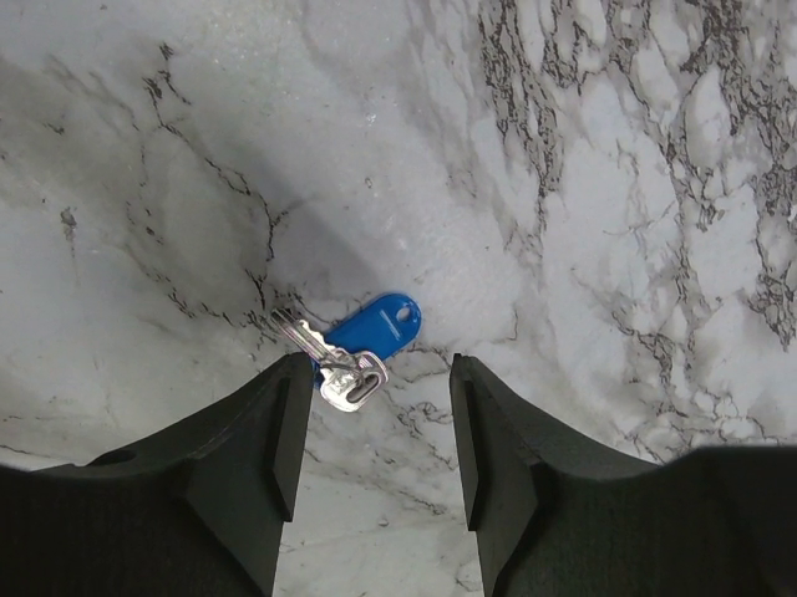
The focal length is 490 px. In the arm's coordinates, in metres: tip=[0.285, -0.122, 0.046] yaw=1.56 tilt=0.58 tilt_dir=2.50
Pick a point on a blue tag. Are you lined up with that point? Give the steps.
Blue tag: pixel (386, 326)
Where the gripper would land: (352, 323)
Offset right in the image ≈ 0.013 m
Offset up in the image ≈ -0.004 m
Image right, in the arm's axes = (cos(yaw), sin(yaw)) = (cos(1.56), sin(1.56)) = (0.011, 1.000)
Image up, in the arm's axes = (-sin(yaw), cos(yaw)) = (-1.000, 0.011)
Move = offset right × image right + offset up × image up = 0.013 × (0.011, 1.000) + (-0.004) × (-1.000, 0.011) = (0.004, 0.013) m
New position = tip + move = (0.285, -0.122) + (0.004, 0.013) = (0.289, -0.109) m
Distance to move = √(0.004² + 0.013²) = 0.014 m
Lined up (within 0.02 m)? 0.014 < 0.02, so yes
